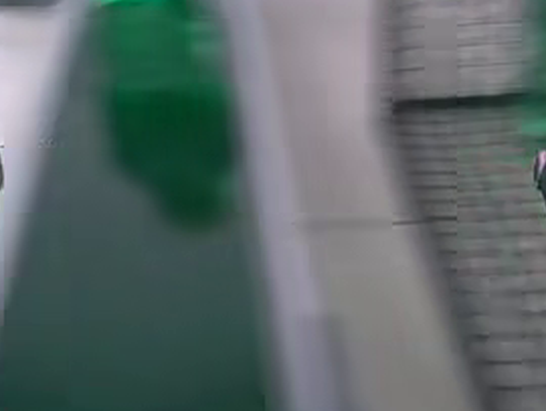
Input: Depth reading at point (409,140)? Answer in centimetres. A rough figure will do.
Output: 41
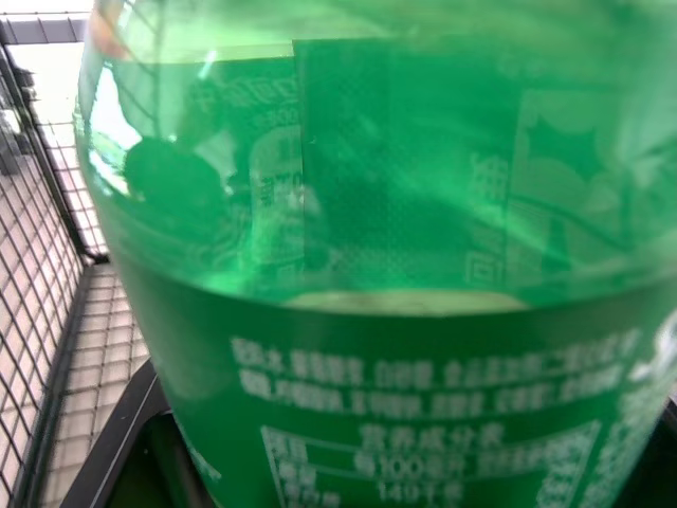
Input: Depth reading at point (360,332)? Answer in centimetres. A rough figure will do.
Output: 5
